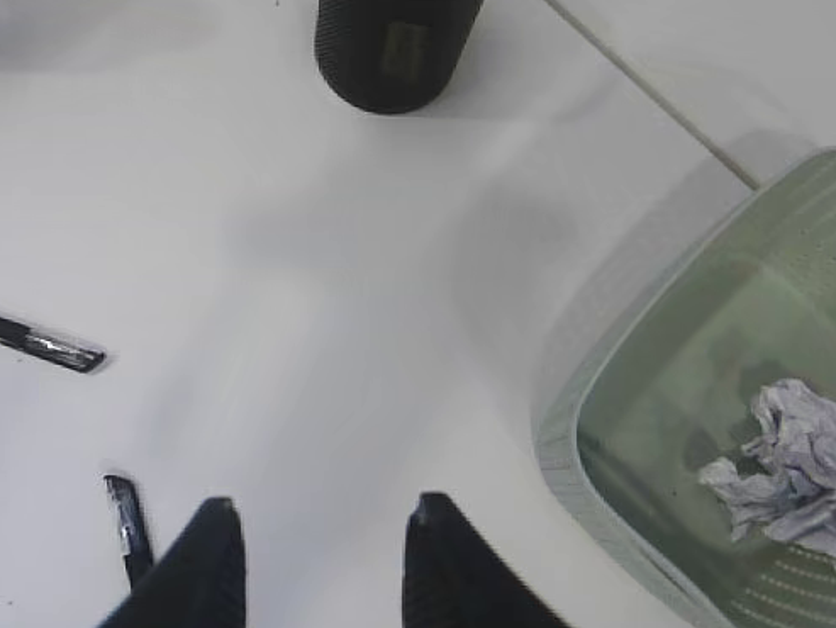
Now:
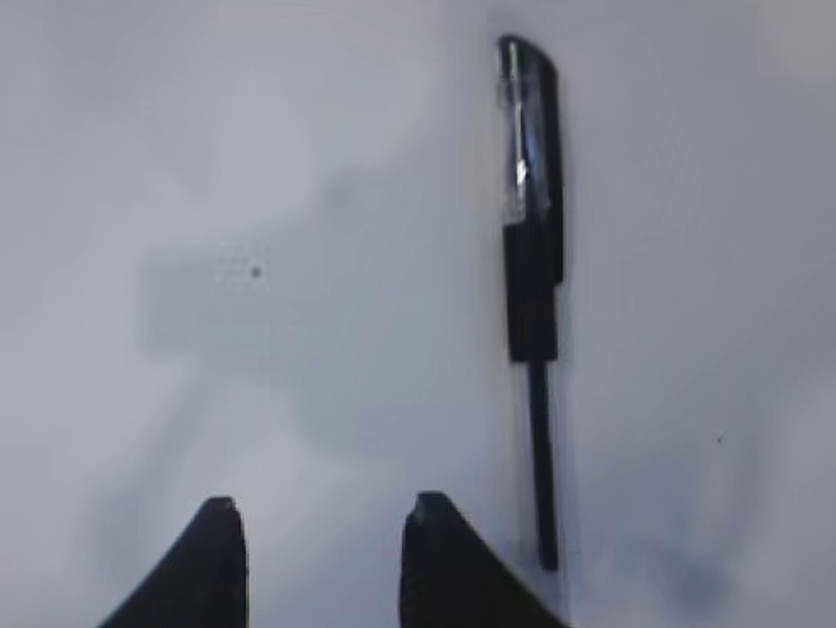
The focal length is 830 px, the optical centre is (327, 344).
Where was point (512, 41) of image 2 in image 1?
[111, 474]
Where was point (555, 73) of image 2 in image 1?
[135, 482]
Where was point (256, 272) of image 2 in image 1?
[10, 604]
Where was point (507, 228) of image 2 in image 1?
[125, 557]
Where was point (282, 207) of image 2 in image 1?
[19, 569]
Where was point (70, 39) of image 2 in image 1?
out of view
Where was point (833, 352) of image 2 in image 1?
[284, 578]
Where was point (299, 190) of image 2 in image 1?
[26, 559]
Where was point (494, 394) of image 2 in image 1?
out of view
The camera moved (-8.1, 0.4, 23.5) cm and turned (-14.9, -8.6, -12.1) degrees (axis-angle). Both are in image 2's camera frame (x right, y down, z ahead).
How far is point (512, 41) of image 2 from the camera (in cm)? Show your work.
Match in image 1: (111, 474)
Lens distortion: small
With the camera's turn undone = (111, 474) rotated by (14.9, 8.6, 12.1) degrees = (241, 223)
Shift in x = 241 - 512 = -271 px
Pixels from centre = 241 - 327 = -86 px
Depth = (focal length * move right - pixels from centre * move ahead) / shift = (830 * (-8.1) - (-86) * 23.5) / (-271) = (-6723 - (-2021)) / (-271) = -4702 / (-271) = 17.4 cm
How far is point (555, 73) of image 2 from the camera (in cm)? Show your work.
Match in image 1: (135, 482)
Lens distortion: small
With the camera's turn undone = (135, 482) rotated by (14.9, 8.6, 12.1) degrees = (262, 236)
Shift in x = 262 - 555 = -293 px
Pixels from centre = 262 - 327 = -65 px
Depth = (focal length * move right - pixels from centre * move ahead) / shift = (830 * (-8.1) - (-65) * 23.5) / (-293) = (-6723 - (-1527.5)) / (-293) = -5195.5 / (-293) = 17.7 cm
